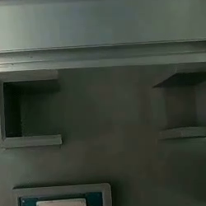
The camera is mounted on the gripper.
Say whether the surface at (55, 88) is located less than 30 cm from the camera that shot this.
yes
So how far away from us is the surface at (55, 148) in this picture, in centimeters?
19.7 cm
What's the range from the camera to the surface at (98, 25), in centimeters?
21.8 cm
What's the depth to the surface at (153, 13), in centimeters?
22.6 cm
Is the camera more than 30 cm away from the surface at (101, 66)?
no
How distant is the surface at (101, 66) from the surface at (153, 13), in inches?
1.9 in
